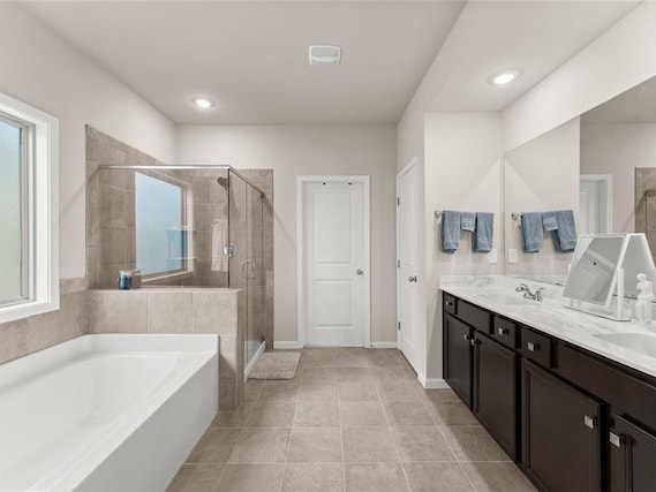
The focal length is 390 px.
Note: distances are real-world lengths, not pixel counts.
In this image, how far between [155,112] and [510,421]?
3.92 meters

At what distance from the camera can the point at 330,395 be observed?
10.2ft

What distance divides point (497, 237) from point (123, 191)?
3.03 metres

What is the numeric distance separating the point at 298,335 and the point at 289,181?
5.68 feet

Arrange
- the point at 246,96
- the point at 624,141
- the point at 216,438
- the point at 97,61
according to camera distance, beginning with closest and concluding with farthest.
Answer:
1. the point at 624,141
2. the point at 216,438
3. the point at 97,61
4. the point at 246,96

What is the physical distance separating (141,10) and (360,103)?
1.97 m

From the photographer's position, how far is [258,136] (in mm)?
4350

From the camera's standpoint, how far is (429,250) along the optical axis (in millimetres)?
3191

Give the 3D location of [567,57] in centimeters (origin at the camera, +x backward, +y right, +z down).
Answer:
(-237, 147, -116)

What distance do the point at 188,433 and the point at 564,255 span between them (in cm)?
254

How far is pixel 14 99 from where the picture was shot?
7.28 ft

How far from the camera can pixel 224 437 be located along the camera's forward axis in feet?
8.20

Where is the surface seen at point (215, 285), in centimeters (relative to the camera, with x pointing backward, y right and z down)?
(-301, -87, 30)

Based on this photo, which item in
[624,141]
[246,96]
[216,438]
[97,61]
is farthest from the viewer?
[246,96]

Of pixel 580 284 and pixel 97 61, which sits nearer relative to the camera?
pixel 580 284

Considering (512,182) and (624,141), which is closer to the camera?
(624,141)

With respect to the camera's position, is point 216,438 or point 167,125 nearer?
point 216,438

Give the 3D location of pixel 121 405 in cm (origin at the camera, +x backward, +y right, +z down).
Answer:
(-252, -133, 103)

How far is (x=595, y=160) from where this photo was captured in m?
2.19

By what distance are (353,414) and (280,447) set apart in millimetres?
632

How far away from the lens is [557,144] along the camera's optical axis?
100 inches

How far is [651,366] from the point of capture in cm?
128

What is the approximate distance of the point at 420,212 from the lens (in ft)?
10.9
